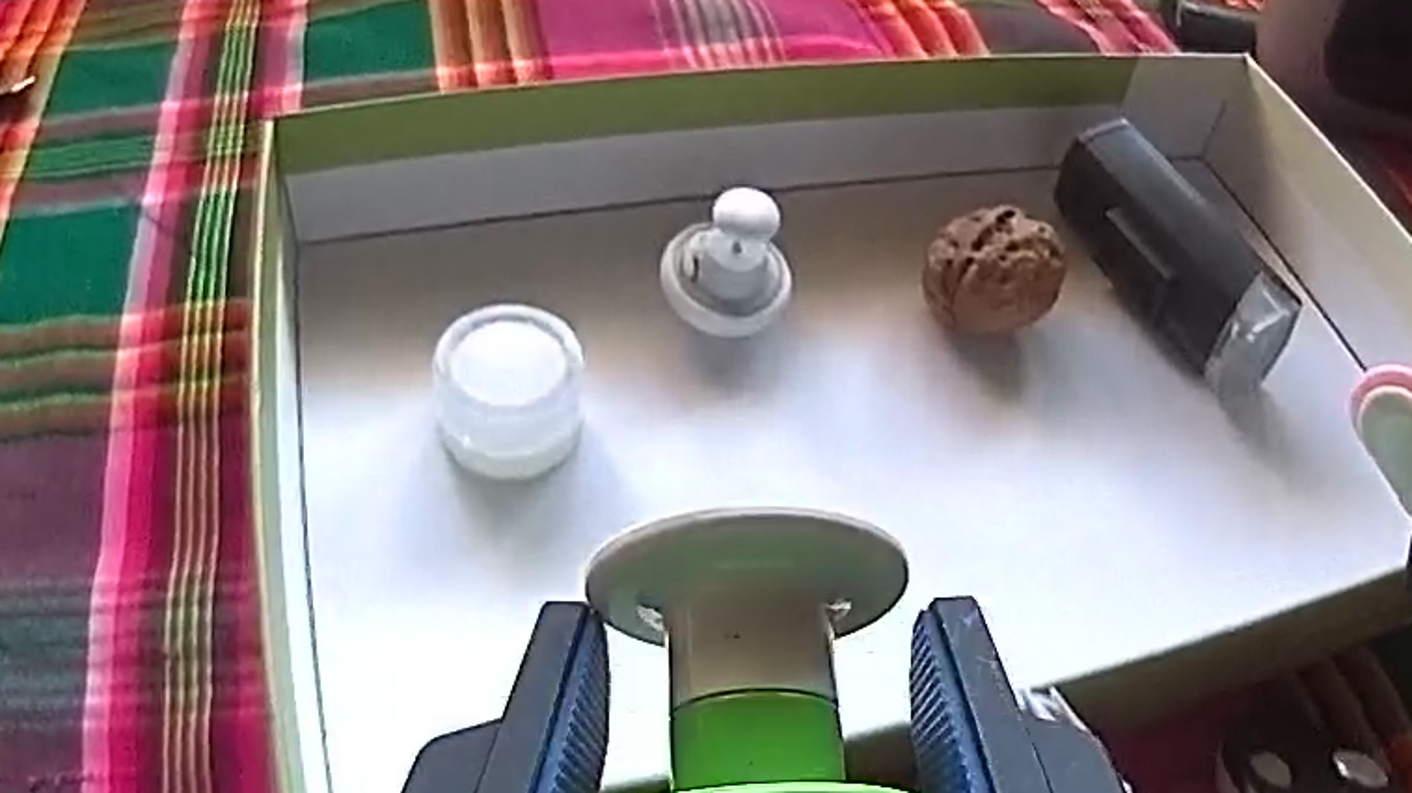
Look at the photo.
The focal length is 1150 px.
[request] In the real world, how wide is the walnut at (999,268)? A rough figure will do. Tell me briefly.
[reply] Looks like 1 inch.
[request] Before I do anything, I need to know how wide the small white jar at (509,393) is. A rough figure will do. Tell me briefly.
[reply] Looks like 1 inch.
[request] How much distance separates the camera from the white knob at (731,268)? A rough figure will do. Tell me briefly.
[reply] Estimated at 9 inches.
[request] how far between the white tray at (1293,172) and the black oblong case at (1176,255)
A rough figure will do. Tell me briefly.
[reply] That's roughly 2 inches.
